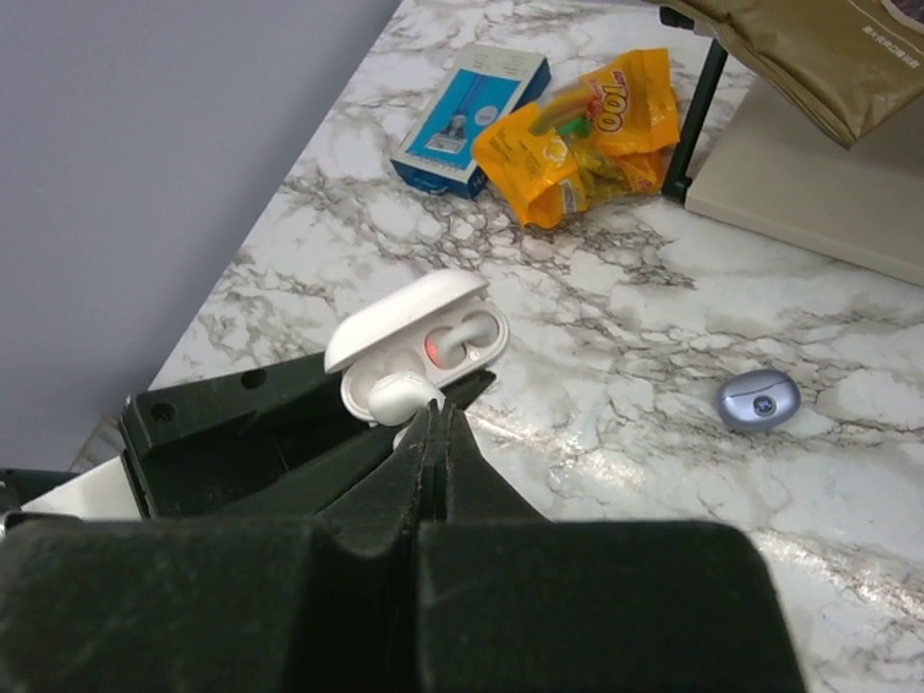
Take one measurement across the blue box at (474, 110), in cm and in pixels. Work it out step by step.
True span: about 20.2 cm
Edges: (426, 191), (512, 50)
Apparent span = sqrt((512 - 426)^2 + (191 - 50)^2) = 165 px
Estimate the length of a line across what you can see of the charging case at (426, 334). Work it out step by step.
True span: about 6.1 cm
Edges: (342, 377), (490, 303)
Apparent span = sqrt((490 - 342)^2 + (377 - 303)^2) = 165 px
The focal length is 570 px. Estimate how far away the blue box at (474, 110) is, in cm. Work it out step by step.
Distance from the camera = focal length * true span / apparent span = 570 * 20.2 / 165 = 69.8 cm
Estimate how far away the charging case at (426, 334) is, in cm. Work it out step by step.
Distance from the camera = focal length * true span / apparent span = 570 * 6.1 / 165 = 21.1 cm
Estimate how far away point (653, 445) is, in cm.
49.4
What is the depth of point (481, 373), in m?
0.215
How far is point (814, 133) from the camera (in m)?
0.523
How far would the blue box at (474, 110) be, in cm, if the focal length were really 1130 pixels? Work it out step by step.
Distance from the camera = focal length * true span / apparent span = 1130 * 20.2 / 165 = 138.3 cm
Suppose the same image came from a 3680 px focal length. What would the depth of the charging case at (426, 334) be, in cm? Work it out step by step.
Distance from the camera = focal length * true span / apparent span = 3680 * 6.1 / 165 = 136.0 cm
